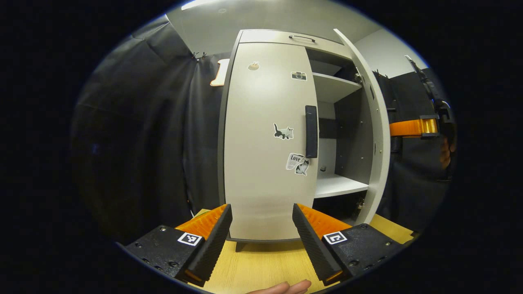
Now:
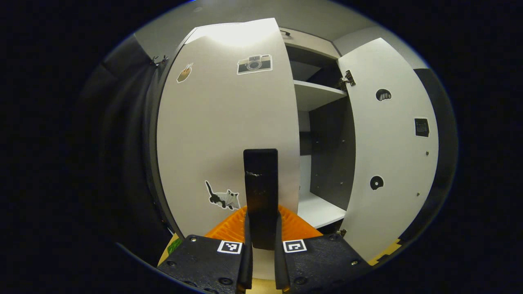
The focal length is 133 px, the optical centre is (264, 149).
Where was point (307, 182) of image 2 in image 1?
[332, 163]
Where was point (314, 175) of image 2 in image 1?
[339, 158]
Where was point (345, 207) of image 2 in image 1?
[367, 182]
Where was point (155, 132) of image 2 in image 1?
[227, 95]
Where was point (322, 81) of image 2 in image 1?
[343, 78]
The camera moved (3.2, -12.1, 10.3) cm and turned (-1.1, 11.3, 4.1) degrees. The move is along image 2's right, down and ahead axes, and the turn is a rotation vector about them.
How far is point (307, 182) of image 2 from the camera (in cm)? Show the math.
Same point in image 1: (332, 163)
Lens distortion: too large to triangulate
Estimated depth: about 59.8 cm
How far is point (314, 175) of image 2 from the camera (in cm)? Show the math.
Same point in image 1: (339, 158)
Lens distortion: too large to triangulate
Estimated depth: about 56.0 cm
